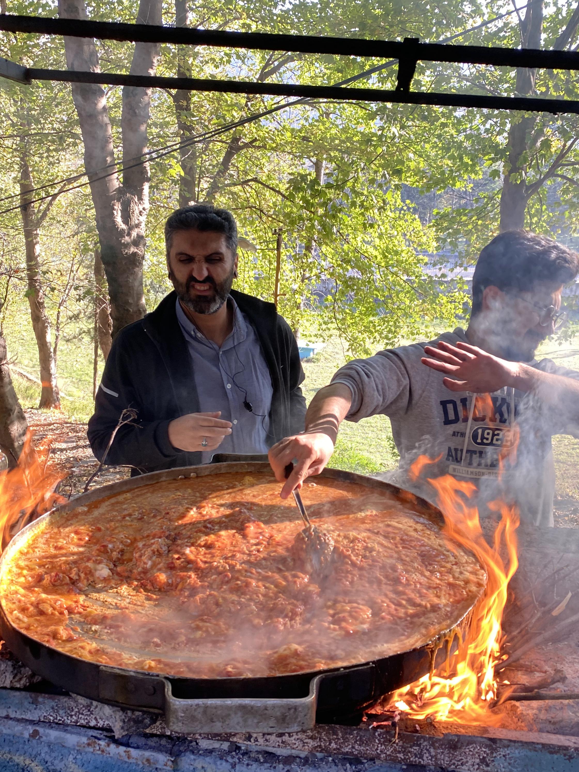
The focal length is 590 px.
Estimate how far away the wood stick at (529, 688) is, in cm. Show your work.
Endpoints: (497, 696), (563, 672)
Actual span ≈ 23.4 cm
Span in pixels = √((563 - 497)² + (696 - 672)²) = 70 px
Depth = focal length · actual span / span in pixels = 590 · 23.4 / 70 = 197.2 cm
